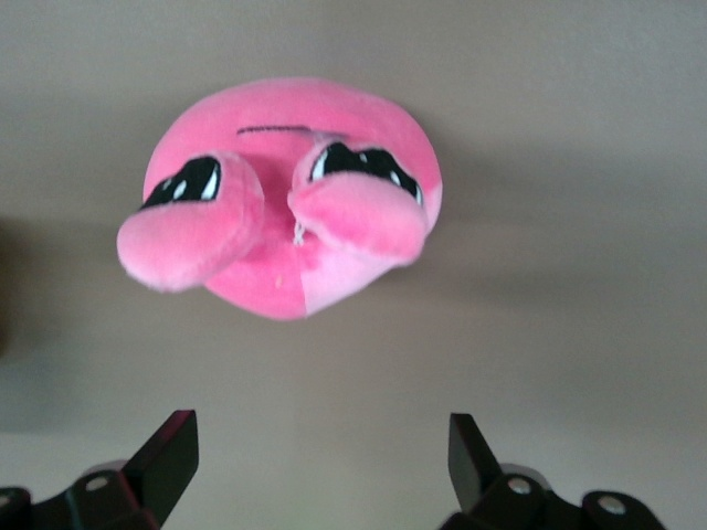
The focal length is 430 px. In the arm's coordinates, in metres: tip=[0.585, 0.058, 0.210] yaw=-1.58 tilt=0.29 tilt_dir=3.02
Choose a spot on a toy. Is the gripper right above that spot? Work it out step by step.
Toy: pixel (339, 171)
Where the gripper would land: (349, 237)
Offset right in the image ≈ 0.004 m
Offset up in the image ≈ 0.090 m
Image right, in the arm's axes = (cos(yaw), sin(yaw)) = (cos(-1.58), sin(-1.58)) = (-0.009, -1.000)
Image up, in the arm's axes = (-sin(yaw), cos(yaw)) = (1.000, -0.009)
Move = offset right × image right + offset up × image up = 0.004 × (-0.009, -1.000) + 0.090 × (1.000, -0.009) = (0.090, -0.005) m
Target = tip + move = (0.585, 0.058) + (0.090, -0.005) = (0.675, 0.053) m
Length of the move = √(0.090² + (-0.005)²) = 0.090 m
Lined up (within 0.02 m)? 0.090 ≥ 0.02, so no
